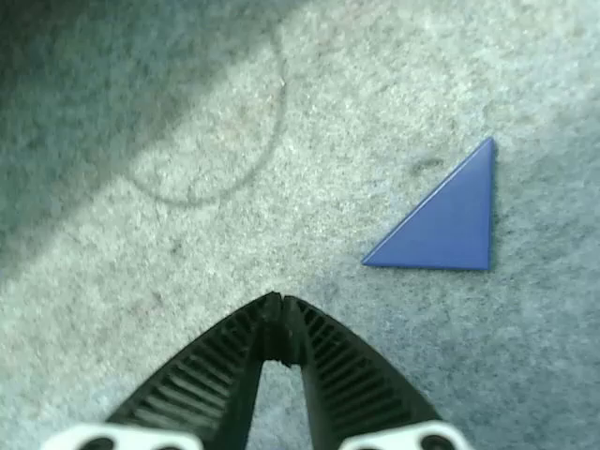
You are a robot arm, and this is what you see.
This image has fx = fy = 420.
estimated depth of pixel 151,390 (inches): 3.3
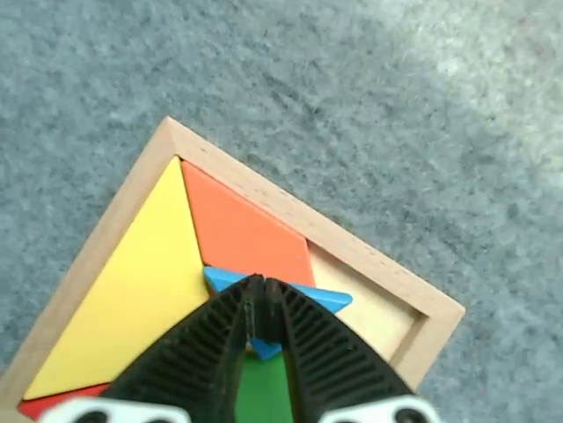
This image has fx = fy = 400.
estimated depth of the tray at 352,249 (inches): 5.3
